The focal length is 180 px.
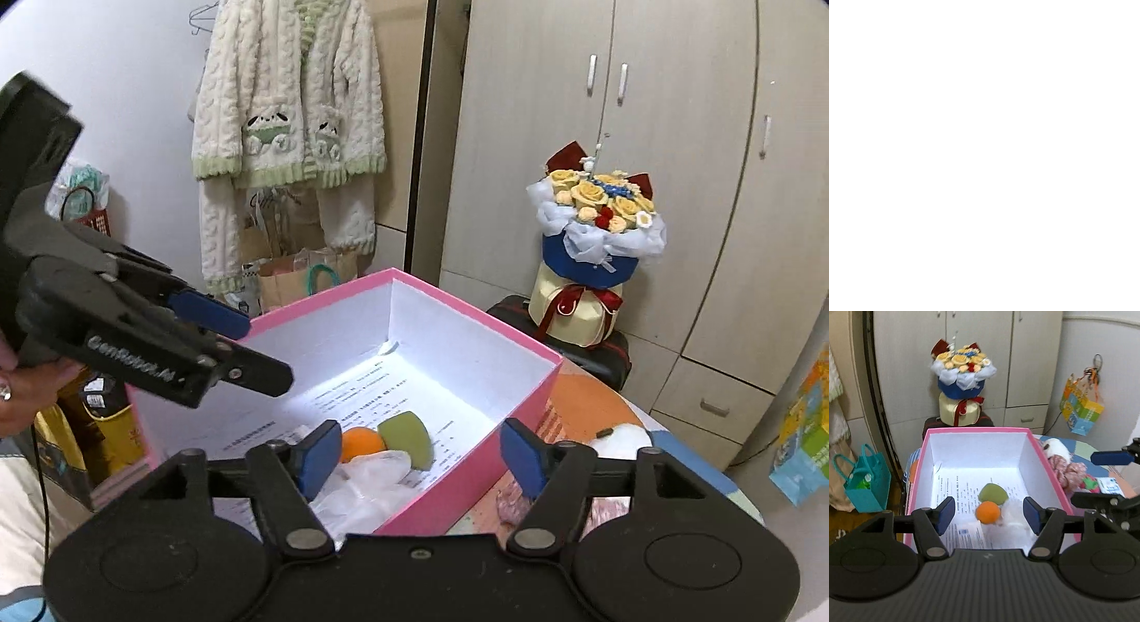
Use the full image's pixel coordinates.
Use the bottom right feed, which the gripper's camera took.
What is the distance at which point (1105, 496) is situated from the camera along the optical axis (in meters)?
0.126

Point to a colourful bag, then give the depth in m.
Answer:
(1081, 406), 0.712 m

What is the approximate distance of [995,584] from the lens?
0.044 m

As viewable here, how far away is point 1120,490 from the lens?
0.346m

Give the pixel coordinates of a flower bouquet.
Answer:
[961, 383]

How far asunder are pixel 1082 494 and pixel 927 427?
31.58 inches

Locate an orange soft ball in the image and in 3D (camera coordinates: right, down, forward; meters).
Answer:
[987,513], at (0.005, 0.075, 0.279)

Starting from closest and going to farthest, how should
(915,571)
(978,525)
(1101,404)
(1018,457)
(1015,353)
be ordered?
(915,571)
(978,525)
(1018,457)
(1101,404)
(1015,353)

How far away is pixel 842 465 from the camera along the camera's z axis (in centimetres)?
74.5

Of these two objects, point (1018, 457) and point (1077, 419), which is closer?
point (1018, 457)

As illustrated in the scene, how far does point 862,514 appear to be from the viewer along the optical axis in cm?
93.6

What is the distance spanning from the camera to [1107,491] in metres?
0.349

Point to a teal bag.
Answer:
(868, 483)

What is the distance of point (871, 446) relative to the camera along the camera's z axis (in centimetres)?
100.0

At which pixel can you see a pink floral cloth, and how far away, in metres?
(1069, 470), 0.331 metres

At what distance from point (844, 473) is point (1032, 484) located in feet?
3.104

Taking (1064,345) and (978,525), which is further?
(1064,345)

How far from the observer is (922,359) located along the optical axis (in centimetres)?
70.5

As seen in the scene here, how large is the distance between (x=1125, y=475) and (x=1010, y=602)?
106.9 cm

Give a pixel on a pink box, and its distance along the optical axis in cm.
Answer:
[976, 430], 33.7 cm

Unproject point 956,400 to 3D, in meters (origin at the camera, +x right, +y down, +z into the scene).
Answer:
(-0.118, -0.275, 0.714)

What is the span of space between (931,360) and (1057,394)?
81.7 centimetres

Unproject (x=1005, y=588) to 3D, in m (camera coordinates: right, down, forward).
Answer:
(0.006, 0.035, 0.042)
